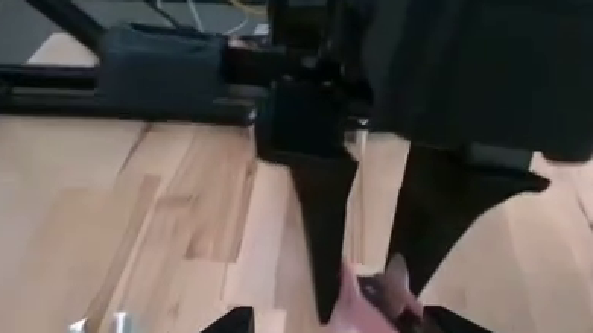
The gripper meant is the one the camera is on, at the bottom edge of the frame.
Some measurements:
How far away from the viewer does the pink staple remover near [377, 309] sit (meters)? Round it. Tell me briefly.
0.16 m from the camera.
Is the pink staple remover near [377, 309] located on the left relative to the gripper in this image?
Nope.
